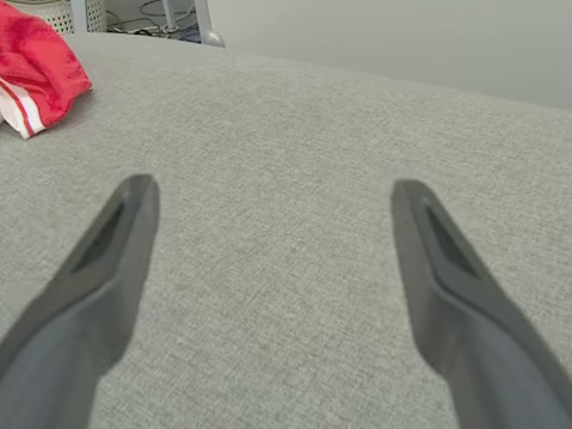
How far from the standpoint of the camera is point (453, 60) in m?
0.631

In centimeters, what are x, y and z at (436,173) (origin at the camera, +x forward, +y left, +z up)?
(31.0, -7.9, 2.2)

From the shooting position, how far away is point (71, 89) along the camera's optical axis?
1.283 feet

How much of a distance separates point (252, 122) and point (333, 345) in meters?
0.183

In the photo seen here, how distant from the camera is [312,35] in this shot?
0.735 metres

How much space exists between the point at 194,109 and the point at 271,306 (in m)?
0.190

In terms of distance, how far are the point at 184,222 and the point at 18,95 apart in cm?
18.9

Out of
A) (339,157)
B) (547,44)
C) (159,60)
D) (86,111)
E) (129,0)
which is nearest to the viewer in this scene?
(339,157)

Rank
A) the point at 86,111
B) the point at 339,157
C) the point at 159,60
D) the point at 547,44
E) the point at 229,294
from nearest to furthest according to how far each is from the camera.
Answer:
1. the point at 229,294
2. the point at 339,157
3. the point at 86,111
4. the point at 159,60
5. the point at 547,44

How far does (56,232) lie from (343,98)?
20.7 centimetres

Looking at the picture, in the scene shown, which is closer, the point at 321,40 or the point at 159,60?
the point at 159,60

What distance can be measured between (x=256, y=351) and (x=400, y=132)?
17.6 cm

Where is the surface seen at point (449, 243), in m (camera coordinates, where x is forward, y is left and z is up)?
(0.091, -0.025, -0.004)

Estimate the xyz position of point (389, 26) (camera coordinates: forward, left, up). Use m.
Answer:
(0.656, -0.120, 0.214)

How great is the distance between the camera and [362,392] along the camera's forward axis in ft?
0.702

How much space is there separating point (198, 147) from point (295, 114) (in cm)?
6.9

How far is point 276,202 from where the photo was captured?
30.1cm

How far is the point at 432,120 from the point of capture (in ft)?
1.195

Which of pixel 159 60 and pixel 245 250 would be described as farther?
pixel 159 60

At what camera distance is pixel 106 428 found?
214mm

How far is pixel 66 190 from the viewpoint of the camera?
0.329m

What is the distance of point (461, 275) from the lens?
0.281ft

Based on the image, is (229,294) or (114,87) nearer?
(229,294)
